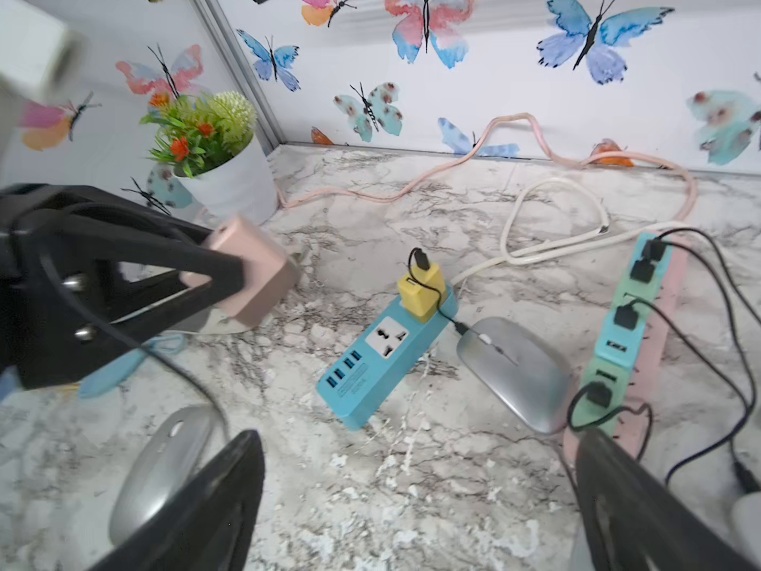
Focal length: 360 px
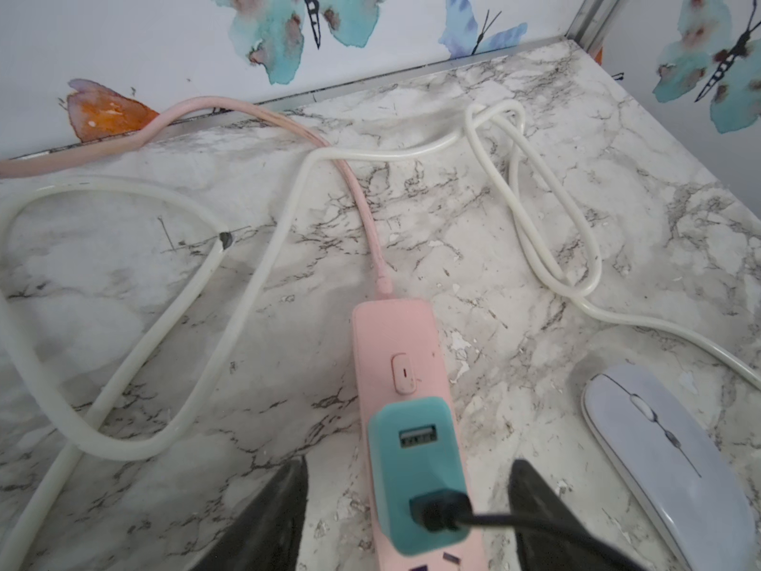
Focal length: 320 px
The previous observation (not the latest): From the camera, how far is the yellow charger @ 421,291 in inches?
Approximately 12.9 in.
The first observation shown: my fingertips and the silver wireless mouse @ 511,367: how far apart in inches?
Close to 10.0 in.
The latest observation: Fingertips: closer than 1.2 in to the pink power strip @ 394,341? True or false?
False.
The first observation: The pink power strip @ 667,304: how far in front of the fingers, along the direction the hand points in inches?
I'd say 8.6 in.
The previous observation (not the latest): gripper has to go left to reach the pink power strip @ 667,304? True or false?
False.
